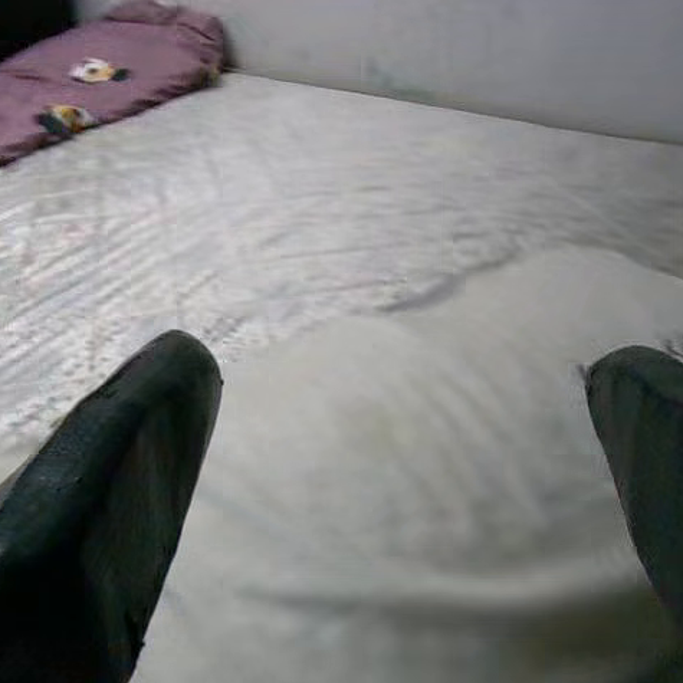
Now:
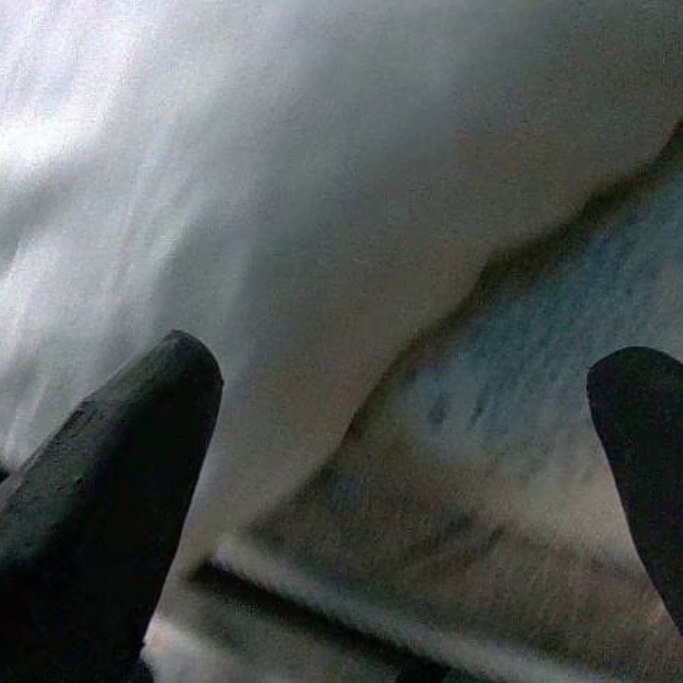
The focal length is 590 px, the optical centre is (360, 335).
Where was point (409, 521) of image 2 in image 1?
out of view
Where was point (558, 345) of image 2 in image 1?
out of view
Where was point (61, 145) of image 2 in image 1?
out of view
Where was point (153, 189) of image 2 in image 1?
out of view
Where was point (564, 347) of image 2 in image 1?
out of view
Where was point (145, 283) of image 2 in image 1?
out of view
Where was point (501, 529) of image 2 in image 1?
out of view
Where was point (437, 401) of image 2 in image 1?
out of view
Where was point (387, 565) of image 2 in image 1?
out of view
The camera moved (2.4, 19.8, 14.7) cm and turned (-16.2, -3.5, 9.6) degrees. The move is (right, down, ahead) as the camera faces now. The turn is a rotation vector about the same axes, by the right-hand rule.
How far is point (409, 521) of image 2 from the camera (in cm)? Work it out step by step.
In image 1: out of view, so can't triangulate
Depth: about 19.7 cm
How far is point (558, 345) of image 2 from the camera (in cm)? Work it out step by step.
In image 1: out of view, so can't triangulate
Depth: about 20.4 cm
